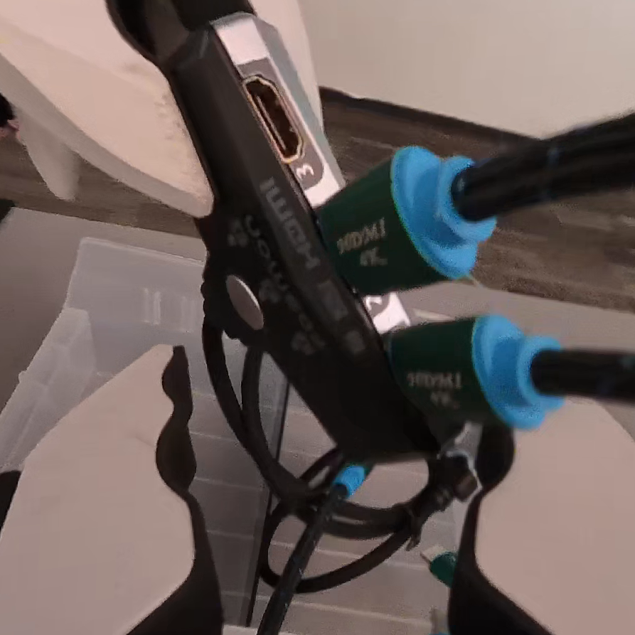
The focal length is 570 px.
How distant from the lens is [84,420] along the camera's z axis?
0.328 ft

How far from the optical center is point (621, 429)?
0.306ft

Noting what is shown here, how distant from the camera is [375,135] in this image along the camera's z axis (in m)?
2.527

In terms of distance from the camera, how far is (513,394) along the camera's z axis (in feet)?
0.244

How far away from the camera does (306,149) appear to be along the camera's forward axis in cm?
10.5

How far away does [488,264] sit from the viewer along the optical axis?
199.0 cm

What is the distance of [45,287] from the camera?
18.15 inches
